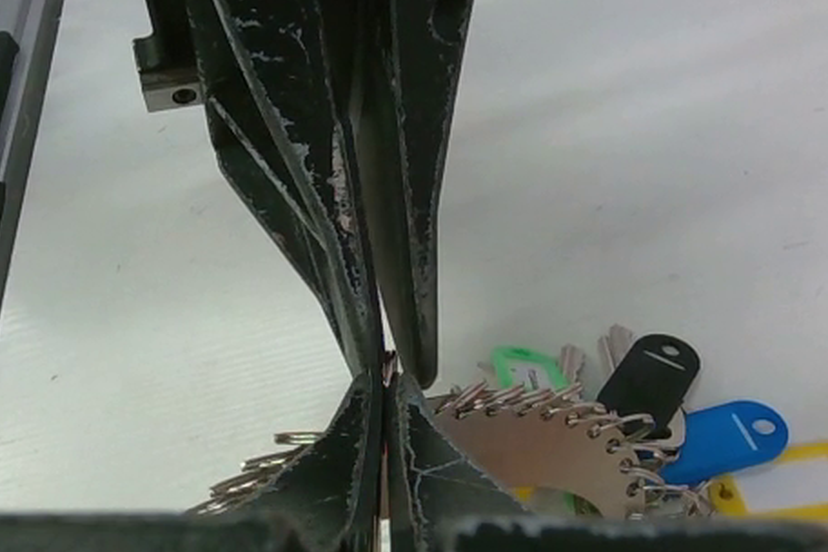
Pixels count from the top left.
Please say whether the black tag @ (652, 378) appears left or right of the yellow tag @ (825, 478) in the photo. left
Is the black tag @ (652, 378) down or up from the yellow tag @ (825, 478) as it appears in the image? up
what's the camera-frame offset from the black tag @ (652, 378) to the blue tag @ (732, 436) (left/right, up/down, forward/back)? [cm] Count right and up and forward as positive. +1.9, -1.6, -1.6
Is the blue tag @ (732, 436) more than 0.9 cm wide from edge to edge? Yes.
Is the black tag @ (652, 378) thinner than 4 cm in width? Yes.
